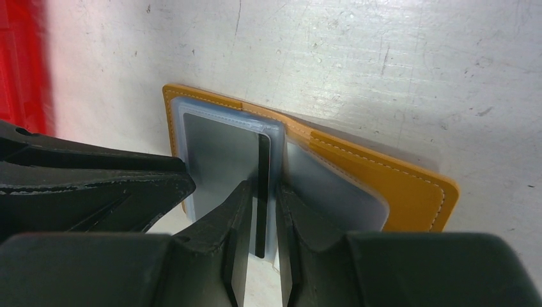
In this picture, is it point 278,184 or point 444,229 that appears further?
point 278,184

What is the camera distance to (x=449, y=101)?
9.4cm

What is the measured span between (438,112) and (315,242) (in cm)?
6.6

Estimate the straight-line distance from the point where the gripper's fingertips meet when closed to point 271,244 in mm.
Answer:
39

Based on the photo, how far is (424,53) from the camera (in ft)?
0.30

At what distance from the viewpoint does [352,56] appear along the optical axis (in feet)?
0.35

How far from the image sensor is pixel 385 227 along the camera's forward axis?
0.403ft

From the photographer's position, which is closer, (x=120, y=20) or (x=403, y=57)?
(x=403, y=57)

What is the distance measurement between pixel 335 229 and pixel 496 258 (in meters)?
0.05

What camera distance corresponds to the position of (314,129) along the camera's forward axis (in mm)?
126

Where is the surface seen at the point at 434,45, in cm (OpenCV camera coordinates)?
(5.4, -3.5, 9.0)

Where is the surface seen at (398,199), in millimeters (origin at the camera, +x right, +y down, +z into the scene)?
(53, 19, 114)

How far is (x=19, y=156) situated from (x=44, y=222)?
3.3cm

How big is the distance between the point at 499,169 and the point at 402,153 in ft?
0.10

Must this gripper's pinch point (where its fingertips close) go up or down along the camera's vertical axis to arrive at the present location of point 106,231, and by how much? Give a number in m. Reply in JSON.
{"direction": "down", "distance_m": 0.022}

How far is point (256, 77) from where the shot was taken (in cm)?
13.4

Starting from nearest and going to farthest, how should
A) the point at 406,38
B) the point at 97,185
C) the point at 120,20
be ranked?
the point at 406,38
the point at 97,185
the point at 120,20

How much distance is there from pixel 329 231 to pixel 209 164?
0.10 metres

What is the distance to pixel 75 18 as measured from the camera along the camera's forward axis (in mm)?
203

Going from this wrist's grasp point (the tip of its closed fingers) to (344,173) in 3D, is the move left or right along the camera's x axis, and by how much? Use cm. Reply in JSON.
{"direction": "right", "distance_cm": 3.6}

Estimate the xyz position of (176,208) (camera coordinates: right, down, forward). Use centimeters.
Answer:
(-7.8, 4.7, 23.5)

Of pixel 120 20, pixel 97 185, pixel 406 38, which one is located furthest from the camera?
pixel 120 20

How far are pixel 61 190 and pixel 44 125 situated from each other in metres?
0.29

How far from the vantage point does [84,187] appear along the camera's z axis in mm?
123

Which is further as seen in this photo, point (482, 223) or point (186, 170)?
point (186, 170)

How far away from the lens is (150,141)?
0.21 meters

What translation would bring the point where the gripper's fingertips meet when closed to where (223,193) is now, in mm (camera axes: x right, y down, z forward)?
(-25, 7, 21)
